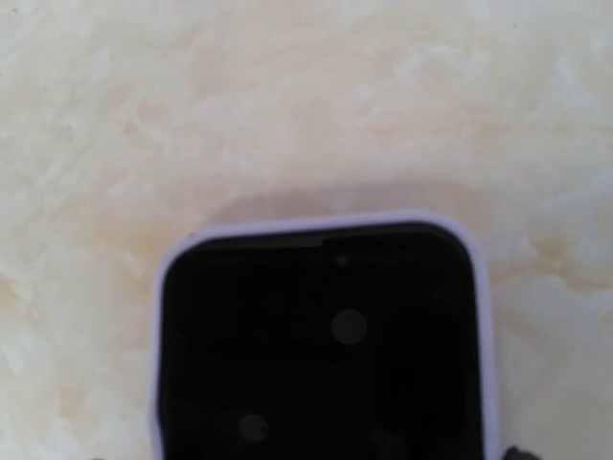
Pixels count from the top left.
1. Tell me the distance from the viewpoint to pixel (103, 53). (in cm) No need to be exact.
15 cm.
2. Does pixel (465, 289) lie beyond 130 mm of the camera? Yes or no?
No.
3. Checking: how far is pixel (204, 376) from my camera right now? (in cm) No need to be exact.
11 cm.
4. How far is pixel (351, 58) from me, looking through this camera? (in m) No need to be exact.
0.13 m.
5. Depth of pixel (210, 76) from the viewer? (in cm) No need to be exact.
14 cm.
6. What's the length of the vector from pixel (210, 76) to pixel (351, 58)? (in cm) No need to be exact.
4 cm.
